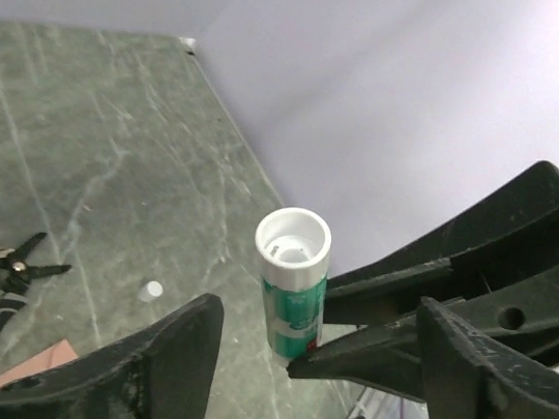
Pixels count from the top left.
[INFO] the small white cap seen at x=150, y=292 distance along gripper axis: 21 cm
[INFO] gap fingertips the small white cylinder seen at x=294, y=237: 4 cm
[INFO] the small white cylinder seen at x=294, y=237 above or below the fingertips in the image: above
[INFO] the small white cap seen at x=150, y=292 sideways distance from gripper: left 22 cm
